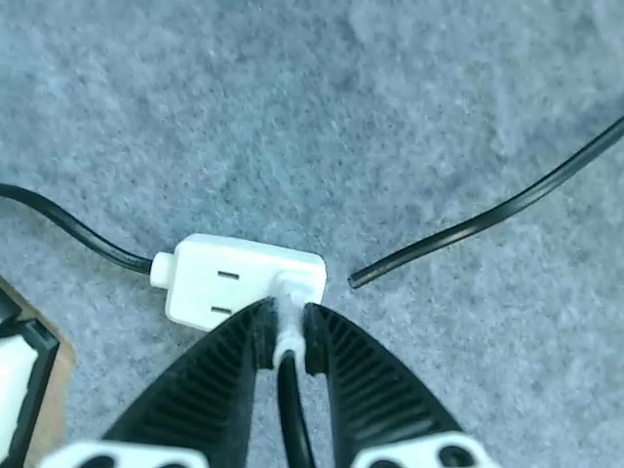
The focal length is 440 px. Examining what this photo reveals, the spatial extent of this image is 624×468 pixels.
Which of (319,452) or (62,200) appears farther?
(319,452)

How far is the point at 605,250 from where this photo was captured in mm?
147

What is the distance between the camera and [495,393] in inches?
6.33

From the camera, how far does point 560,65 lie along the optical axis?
13.3cm

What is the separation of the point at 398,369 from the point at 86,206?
0.110 metres

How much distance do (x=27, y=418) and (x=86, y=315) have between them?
0.040 meters

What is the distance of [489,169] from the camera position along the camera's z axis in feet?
0.462

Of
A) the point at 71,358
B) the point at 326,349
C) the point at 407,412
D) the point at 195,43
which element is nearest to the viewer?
the point at 407,412

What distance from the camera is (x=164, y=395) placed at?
88 mm

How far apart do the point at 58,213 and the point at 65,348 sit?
0.050m

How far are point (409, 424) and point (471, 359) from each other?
3.25 inches

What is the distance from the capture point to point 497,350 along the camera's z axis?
0.156m

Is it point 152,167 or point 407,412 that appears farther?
point 152,167

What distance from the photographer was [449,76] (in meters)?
0.134

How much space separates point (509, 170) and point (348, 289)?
2.55 inches

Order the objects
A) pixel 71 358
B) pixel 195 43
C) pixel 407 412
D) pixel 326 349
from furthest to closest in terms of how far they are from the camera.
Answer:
pixel 71 358, pixel 195 43, pixel 326 349, pixel 407 412

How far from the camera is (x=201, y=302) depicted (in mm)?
140

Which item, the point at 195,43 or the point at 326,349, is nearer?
the point at 326,349

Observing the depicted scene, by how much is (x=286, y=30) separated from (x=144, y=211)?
0.235ft

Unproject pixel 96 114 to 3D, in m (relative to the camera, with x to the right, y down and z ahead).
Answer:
(-0.070, -0.037, 0.136)

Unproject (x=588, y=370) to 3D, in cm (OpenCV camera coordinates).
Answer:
(9.5, 4.9, 15.8)

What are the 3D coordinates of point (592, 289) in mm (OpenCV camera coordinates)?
(92, 19, 151)

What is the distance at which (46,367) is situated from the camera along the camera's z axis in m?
0.151
